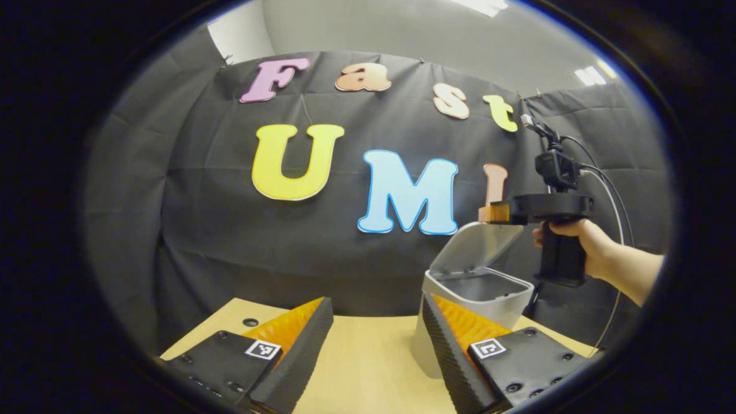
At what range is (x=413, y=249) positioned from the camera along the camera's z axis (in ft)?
2.29

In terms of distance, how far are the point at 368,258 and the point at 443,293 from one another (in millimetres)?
379

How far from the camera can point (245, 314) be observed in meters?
0.52

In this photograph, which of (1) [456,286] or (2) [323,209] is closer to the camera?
(1) [456,286]

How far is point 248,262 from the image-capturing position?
0.61 m

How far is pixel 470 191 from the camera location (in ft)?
2.45

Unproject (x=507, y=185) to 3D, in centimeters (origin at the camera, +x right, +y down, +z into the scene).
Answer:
(67.6, -13.1, 78.8)

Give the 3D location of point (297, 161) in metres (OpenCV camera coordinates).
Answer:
(-0.255, -0.188, 0.667)

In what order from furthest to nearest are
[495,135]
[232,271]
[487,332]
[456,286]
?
[495,135] > [232,271] > [456,286] > [487,332]

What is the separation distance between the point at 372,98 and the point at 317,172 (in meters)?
0.44

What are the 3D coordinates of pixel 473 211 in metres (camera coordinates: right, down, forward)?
(0.442, 0.017, 0.744)

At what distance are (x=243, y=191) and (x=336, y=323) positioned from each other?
0.65 metres

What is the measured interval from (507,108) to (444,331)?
1.31 metres

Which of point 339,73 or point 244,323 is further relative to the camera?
point 339,73

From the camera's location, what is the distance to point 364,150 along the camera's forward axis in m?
0.70

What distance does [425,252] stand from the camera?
701mm

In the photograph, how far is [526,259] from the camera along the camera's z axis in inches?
28.03

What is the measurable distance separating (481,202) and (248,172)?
95.2 cm

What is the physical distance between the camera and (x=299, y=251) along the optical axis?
2.123ft

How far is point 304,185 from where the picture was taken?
0.66 metres

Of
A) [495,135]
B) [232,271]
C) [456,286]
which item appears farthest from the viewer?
[495,135]

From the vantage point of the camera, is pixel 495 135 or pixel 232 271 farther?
pixel 495 135

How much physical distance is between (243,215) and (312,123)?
47.3 cm
